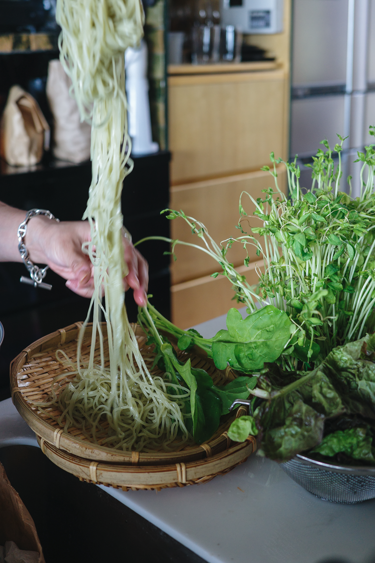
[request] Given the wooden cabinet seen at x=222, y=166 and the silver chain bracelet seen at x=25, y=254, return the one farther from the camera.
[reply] wooden cabinet
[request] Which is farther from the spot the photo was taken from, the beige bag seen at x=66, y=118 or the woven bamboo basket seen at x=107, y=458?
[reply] beige bag
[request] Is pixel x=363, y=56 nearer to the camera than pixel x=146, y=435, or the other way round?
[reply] pixel x=146, y=435
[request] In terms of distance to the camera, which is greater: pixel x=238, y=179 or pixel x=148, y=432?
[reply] pixel x=238, y=179
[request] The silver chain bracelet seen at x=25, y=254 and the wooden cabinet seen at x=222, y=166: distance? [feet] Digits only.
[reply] 3.3
